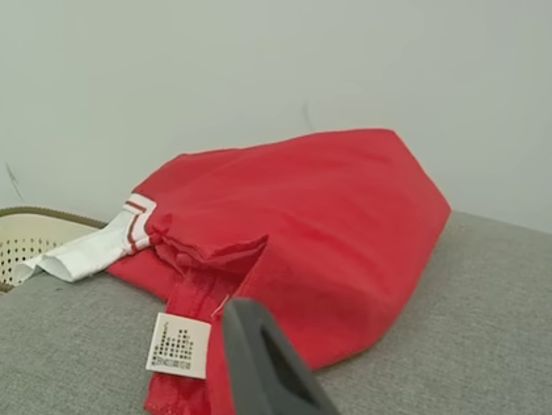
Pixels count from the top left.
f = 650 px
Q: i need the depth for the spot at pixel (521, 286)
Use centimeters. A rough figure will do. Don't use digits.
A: forty-two centimetres
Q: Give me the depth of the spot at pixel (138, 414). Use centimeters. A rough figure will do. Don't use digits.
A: twenty-eight centimetres
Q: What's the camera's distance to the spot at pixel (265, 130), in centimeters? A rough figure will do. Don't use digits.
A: seventy-eight centimetres
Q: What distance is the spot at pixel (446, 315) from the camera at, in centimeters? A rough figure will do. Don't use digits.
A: thirty-eight centimetres
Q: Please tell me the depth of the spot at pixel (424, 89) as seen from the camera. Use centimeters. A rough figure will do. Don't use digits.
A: seventy-two centimetres
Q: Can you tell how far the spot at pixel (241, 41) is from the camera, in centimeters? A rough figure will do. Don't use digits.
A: seventy-six centimetres
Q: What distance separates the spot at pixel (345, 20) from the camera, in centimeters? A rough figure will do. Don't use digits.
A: seventy-two centimetres
